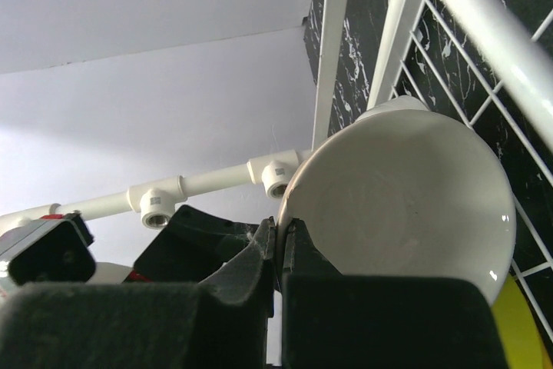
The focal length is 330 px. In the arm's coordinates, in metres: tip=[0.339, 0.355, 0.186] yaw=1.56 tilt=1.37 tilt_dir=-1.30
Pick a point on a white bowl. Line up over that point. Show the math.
White bowl: at (399, 196)
Going straight down, the gripper lands at: (459, 190)
Offset right in the picture ≈ -0.007 m
Offset up in the picture ≈ -0.009 m
Picture right, in the arm's axes = (cos(yaw), sin(yaw)) = (cos(1.56), sin(1.56)) = (0.011, 1.000)
Picture up, in the arm's axes = (-sin(yaw), cos(yaw)) = (-1.000, 0.011)
Move = offset right * picture right + offset up * picture up = -0.007 * (0.011, 1.000) + (-0.009) * (-1.000, 0.011) = (0.009, -0.007) m
Target = tip + move = (0.339, 0.355) + (0.009, -0.007) = (0.348, 0.348) m
Distance to move = sqrt(0.009^2 + (-0.007)^2) = 0.011 m
Lined up already (within 0.02 m)? 0.011 < 0.02, so yes
